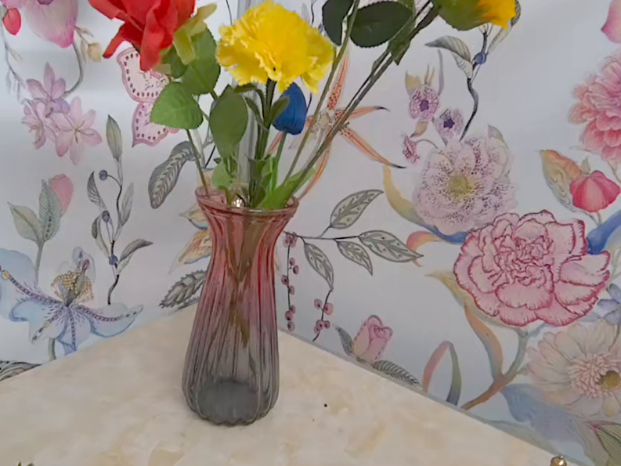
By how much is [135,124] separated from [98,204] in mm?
103

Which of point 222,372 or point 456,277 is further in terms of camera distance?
point 456,277

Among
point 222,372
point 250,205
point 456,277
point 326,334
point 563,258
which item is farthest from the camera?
point 326,334

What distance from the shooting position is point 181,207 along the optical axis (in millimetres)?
748

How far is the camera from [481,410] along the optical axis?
0.68 m

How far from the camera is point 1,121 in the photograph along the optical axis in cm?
50.7

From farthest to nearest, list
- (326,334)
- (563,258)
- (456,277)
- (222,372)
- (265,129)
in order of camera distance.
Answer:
(326,334) > (456,277) > (563,258) > (222,372) > (265,129)

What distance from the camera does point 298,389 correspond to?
60.2cm

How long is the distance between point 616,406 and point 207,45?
0.56 metres

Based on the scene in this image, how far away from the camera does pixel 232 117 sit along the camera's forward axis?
0.40m

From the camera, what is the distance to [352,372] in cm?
65.5

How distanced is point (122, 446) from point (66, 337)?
0.21m

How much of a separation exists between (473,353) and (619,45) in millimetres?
348

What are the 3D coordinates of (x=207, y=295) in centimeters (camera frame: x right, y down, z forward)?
(-10.3, 5.9, 50.9)

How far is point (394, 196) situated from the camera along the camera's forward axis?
2.319 ft

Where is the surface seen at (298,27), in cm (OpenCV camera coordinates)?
(-1.0, -12.4, 35.7)

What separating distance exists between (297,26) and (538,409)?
519mm

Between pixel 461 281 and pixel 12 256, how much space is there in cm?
52.5

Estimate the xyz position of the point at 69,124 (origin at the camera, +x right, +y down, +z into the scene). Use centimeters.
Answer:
(-26.8, -11.0, 57.1)

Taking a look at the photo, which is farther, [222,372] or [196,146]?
[196,146]

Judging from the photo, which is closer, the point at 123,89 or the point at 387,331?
the point at 123,89

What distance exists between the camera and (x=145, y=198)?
684 mm

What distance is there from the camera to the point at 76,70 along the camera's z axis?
566 mm
